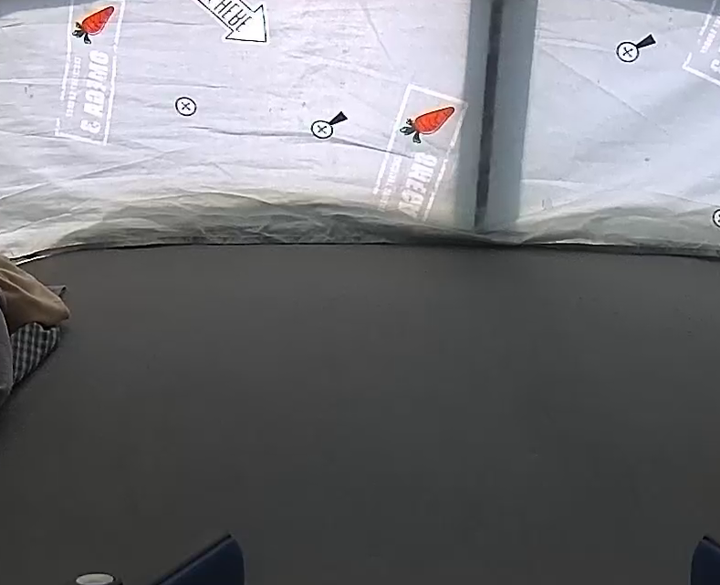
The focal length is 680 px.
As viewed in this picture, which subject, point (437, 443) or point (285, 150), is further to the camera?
point (285, 150)

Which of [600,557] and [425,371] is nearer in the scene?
[600,557]

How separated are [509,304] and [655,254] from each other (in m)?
0.29

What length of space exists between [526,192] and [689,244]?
0.27 m

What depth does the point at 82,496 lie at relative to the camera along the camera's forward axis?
53.3cm

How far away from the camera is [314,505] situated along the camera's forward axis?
52.0cm

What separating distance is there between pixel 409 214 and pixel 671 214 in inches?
15.07

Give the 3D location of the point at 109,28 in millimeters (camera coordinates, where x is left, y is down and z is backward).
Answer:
(355, -369, -855)

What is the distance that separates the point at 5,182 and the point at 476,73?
27.58 inches

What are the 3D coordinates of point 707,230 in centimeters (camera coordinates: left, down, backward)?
(-51.2, -10.4, -92.3)

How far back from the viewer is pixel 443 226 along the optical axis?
95.6 cm

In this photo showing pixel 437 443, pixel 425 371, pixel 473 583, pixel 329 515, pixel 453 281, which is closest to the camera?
pixel 473 583

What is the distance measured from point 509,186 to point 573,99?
151 millimetres

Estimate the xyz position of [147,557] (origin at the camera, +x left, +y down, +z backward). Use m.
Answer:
(0.168, 0.194, -0.475)

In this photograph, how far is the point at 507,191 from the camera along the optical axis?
0.92 meters

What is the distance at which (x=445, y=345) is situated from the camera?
0.72 meters

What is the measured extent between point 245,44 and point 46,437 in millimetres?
549

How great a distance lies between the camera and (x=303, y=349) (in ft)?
2.37

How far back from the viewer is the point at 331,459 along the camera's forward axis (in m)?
0.57

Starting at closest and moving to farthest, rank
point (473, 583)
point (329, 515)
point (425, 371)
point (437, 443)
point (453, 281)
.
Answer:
point (473, 583) < point (329, 515) < point (437, 443) < point (425, 371) < point (453, 281)

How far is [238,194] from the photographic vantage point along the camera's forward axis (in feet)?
3.21

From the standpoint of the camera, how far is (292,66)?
0.87 meters

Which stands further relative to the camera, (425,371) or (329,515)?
(425,371)
